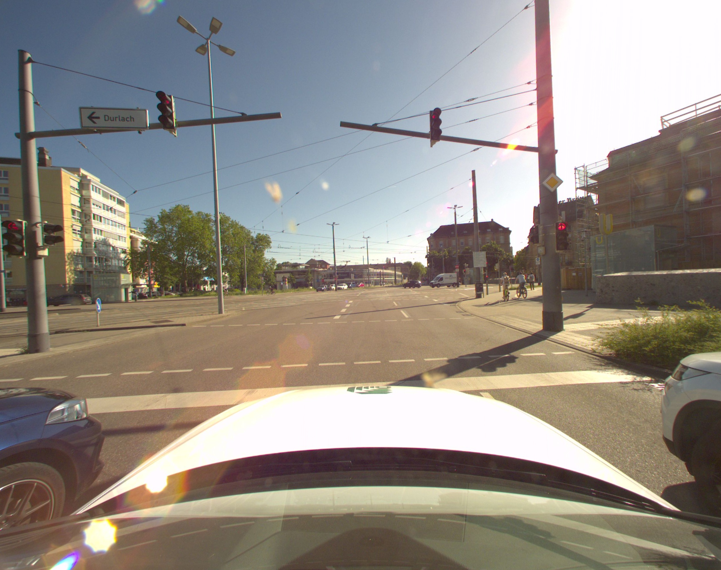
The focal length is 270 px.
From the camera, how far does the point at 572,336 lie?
7064 mm

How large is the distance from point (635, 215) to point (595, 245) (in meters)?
9.12

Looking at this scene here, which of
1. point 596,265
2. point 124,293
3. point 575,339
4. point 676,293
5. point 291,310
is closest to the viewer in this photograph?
point 575,339

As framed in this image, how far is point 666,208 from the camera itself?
22482 millimetres

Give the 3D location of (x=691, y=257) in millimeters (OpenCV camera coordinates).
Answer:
(25994, -2045, 21497)

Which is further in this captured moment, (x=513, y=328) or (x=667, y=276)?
(x=667, y=276)

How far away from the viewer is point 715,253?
19334 millimetres

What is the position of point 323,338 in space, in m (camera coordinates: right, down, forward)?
(-1.17, 1.54, 7.62)

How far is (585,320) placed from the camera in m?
9.04

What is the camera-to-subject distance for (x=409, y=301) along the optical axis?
21398 mm

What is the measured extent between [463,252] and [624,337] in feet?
259

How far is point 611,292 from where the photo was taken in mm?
12737

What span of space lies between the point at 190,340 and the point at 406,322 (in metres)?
7.10

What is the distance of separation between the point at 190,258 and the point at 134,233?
1739 centimetres

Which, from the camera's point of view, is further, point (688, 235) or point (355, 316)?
point (688, 235)

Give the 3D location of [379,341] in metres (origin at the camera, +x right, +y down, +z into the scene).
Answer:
(0.38, 1.53, 7.26)

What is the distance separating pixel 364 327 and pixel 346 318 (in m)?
2.79

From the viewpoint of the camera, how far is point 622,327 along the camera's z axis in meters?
5.01

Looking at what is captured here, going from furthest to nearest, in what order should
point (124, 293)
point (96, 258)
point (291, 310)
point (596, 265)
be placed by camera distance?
point (96, 258) → point (124, 293) → point (596, 265) → point (291, 310)

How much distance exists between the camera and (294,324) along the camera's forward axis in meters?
10.6

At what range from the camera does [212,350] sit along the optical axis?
6.54m

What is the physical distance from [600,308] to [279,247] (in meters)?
24.9

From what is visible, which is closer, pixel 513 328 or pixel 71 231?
pixel 513 328
